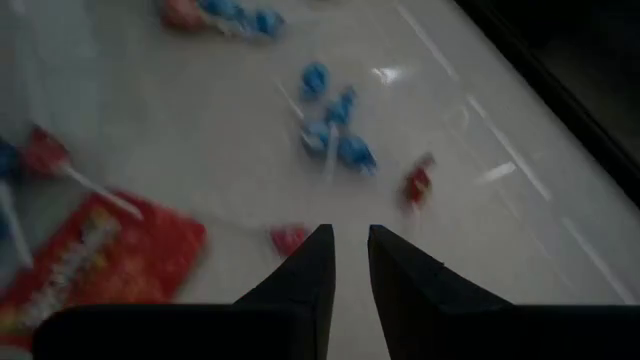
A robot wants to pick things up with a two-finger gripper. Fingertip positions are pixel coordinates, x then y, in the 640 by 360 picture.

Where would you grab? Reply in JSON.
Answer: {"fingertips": [[278, 127], [364, 134]]}

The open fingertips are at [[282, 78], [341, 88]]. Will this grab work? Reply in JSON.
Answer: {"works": true}

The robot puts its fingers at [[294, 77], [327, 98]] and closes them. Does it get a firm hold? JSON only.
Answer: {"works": true}

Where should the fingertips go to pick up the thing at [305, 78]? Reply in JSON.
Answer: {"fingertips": [[287, 85], [336, 87]]}

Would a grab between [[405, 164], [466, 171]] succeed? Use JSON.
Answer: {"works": false, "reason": "slips"}

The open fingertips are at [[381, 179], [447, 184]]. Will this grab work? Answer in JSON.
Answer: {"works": true}

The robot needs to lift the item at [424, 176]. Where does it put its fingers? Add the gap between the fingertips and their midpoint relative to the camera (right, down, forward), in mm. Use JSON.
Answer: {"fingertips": [[391, 175], [436, 188]], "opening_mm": 38, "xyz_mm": [69, 0, 245]}

